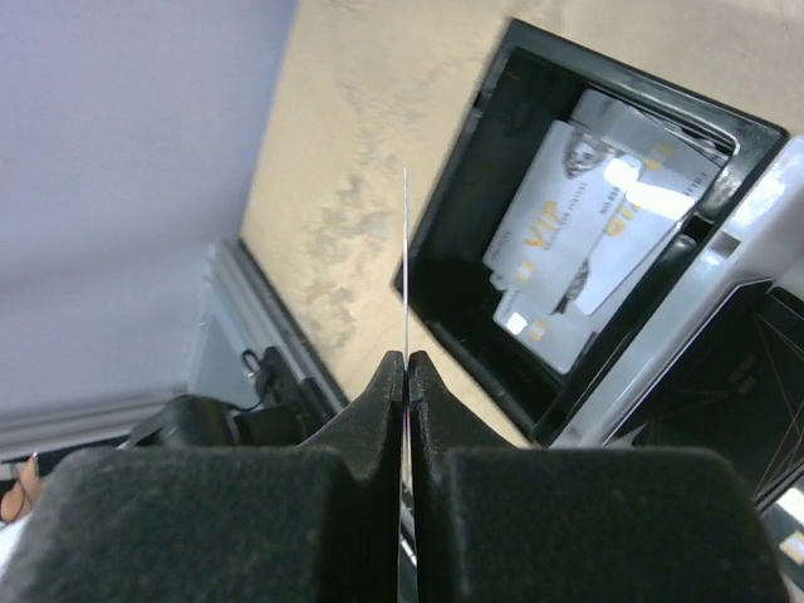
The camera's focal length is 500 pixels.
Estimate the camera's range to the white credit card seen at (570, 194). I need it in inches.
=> 9.8 in.
